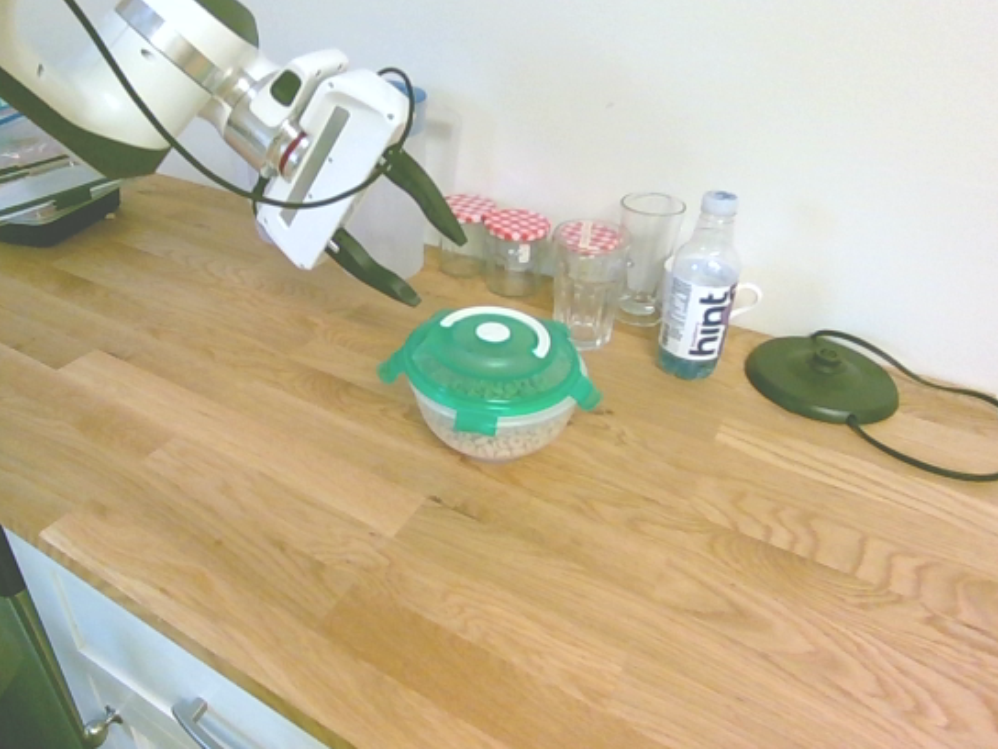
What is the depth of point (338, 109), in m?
0.60
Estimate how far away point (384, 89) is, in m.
0.59
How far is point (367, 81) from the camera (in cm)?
59.1
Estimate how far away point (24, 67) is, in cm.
45.3
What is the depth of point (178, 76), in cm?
54.5
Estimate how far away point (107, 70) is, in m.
0.53
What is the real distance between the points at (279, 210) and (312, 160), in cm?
7.1
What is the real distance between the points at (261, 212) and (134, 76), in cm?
18.6
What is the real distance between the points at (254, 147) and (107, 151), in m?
0.12
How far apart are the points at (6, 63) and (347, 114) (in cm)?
24.7
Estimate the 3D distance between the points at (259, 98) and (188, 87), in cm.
6.8
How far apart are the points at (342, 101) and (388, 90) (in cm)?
3.9
